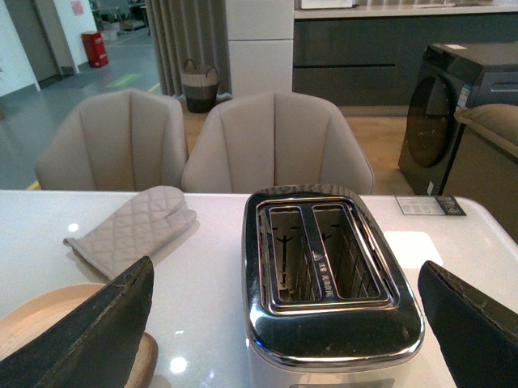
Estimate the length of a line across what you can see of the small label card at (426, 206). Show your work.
Actual size ≈ 13.6 cm
Opposite edges: (399, 206), (459, 206)
Apparent size = 459 - 399 = 60 px
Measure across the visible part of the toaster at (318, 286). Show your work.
Actual size ≈ 15.3 cm
Opposite edges: (243, 286), (409, 286)
Apparent size = 409 - 243 = 166 px
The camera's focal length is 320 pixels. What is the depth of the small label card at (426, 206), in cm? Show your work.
Distance from the camera = focal length * actual size / apparent size = 320 * 13.6 / 60 = 72.5 cm
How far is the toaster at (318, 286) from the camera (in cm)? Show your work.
Distance from the camera = focal length * actual size / apparent size = 320 * 15.3 / 166 = 29.5 cm
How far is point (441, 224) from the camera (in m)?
0.675
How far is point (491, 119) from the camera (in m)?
1.384
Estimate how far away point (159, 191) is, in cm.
74.2
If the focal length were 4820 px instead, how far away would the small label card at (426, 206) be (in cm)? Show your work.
Distance from the camera = focal length * actual size / apparent size = 4820 * 13.6 / 60 = 1092.5 cm
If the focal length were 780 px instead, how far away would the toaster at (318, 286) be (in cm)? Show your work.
Distance from the camera = focal length * actual size / apparent size = 780 * 15.3 / 166 = 71.9 cm
